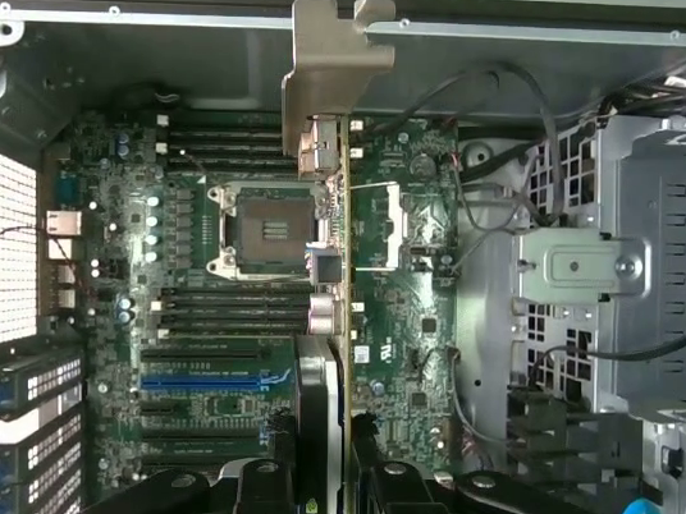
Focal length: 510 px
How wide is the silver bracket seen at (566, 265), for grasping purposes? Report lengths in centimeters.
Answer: 4.7 centimeters.
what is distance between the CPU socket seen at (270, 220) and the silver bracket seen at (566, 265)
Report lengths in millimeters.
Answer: 206 millimeters.
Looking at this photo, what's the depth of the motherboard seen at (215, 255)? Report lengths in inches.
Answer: 15.2 inches.
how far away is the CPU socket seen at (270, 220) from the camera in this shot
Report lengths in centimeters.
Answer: 38.7 centimeters.
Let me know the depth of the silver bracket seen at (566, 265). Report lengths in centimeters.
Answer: 31.9 centimeters.
